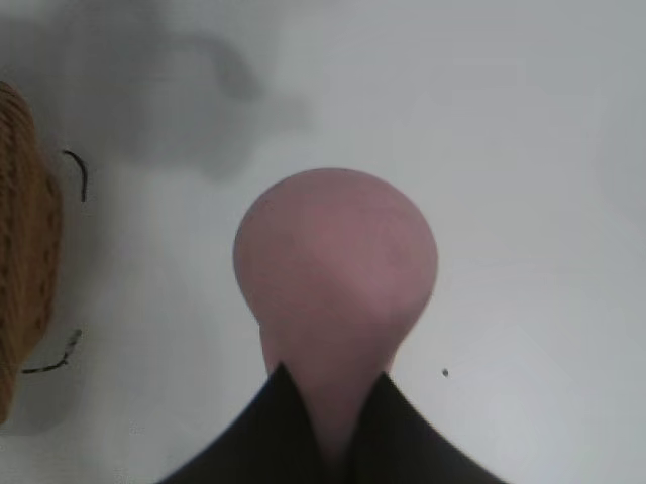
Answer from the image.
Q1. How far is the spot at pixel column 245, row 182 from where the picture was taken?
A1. 34.7 cm

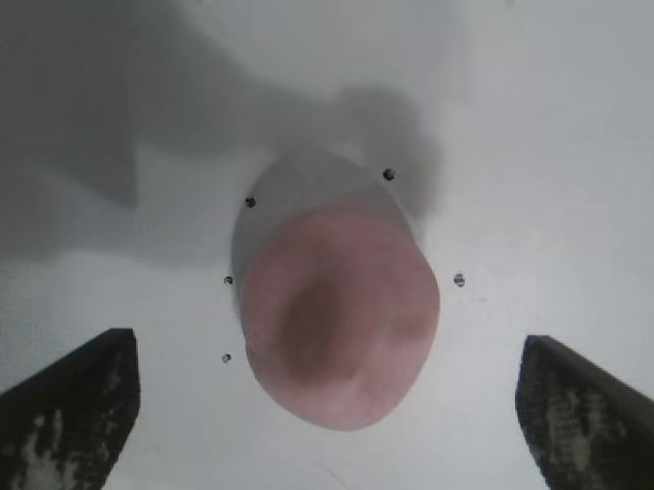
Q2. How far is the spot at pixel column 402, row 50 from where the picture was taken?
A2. 17.7 cm

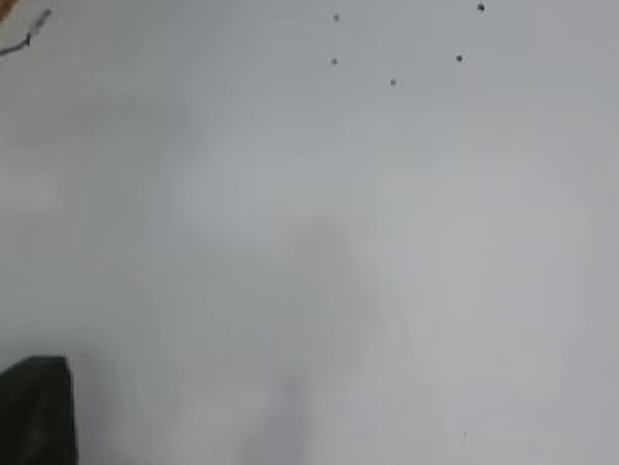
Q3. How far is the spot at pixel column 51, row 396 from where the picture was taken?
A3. 11.6 cm

